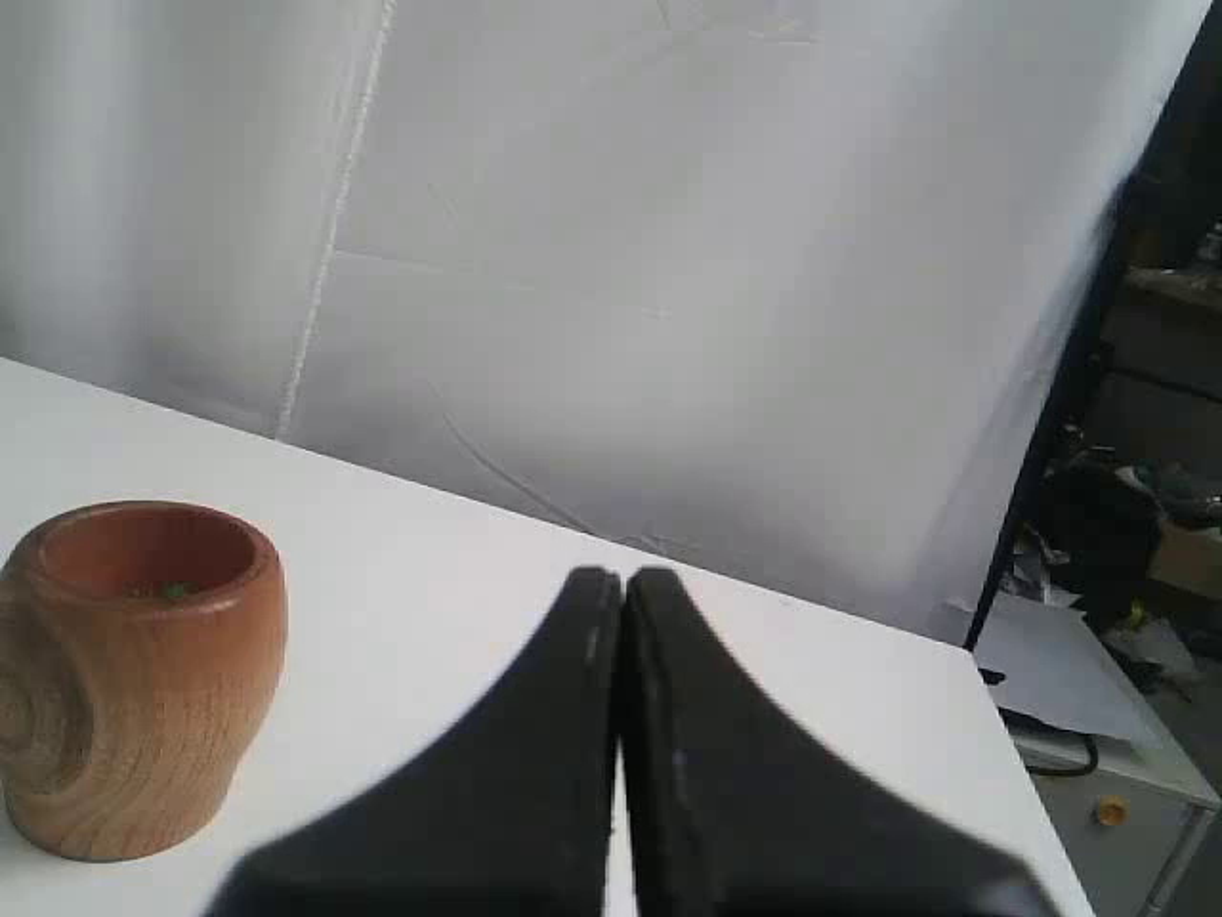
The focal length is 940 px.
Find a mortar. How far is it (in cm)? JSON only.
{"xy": [140, 669], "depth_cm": 31.2}
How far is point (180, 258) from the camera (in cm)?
79.8
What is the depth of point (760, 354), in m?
0.763
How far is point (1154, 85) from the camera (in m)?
0.676
